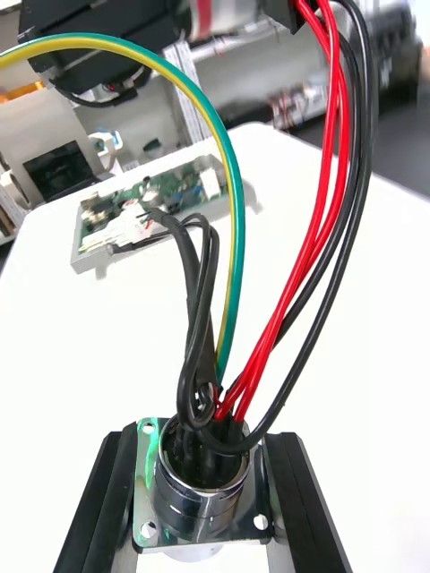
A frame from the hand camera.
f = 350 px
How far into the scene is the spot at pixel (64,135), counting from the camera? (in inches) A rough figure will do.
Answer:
about 70 in
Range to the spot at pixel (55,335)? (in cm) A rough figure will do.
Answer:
about 42 cm
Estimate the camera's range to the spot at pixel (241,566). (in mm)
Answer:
about 200 mm
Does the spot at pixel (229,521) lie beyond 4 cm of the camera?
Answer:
yes
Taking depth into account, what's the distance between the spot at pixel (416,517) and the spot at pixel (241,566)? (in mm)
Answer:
about 102 mm
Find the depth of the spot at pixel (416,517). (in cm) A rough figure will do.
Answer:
about 19 cm
